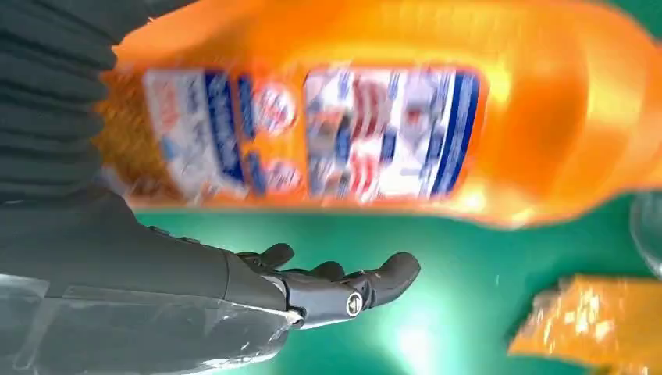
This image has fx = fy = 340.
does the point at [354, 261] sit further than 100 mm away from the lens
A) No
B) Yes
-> B)
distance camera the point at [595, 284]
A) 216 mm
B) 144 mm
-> A)
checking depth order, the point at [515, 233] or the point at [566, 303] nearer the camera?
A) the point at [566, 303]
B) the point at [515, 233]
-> B)
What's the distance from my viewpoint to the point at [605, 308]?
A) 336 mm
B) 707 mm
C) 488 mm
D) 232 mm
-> D)
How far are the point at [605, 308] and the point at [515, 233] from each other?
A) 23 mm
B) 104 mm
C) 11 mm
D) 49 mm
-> B)
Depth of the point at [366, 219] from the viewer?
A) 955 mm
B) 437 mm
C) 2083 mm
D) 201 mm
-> D)
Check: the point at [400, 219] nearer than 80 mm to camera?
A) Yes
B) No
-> B)
